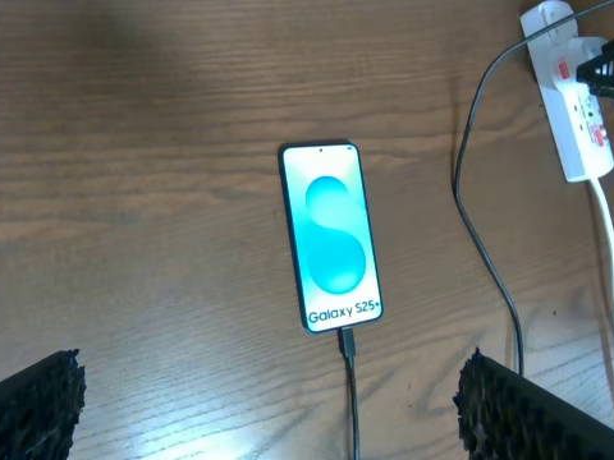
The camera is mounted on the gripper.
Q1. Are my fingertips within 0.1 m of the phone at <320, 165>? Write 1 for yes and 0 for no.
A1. 0

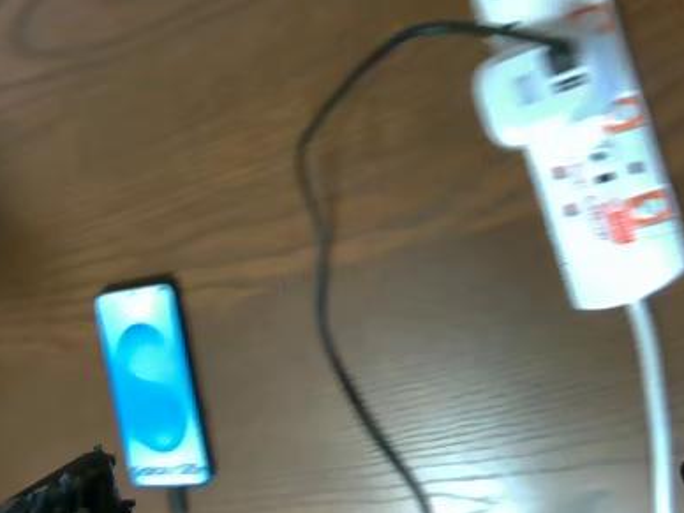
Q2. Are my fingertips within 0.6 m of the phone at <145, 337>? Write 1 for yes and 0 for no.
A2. 1

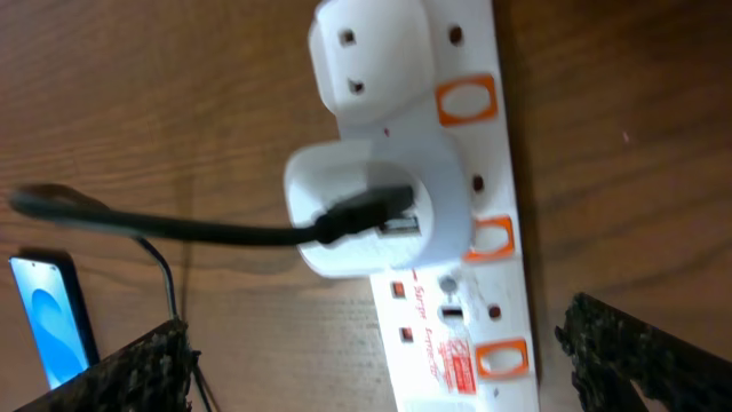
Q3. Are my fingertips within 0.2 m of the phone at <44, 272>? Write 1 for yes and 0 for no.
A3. 0

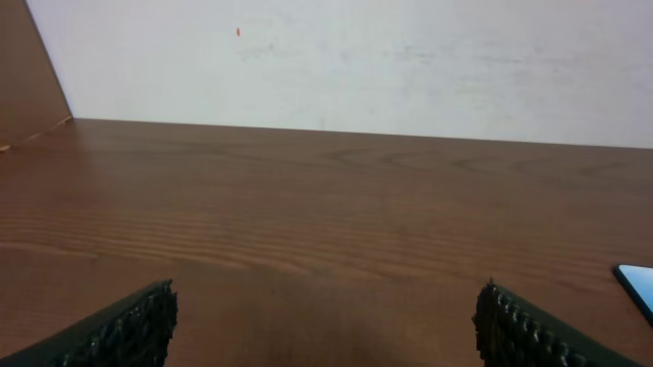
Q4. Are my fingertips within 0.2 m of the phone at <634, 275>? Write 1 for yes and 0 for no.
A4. 0

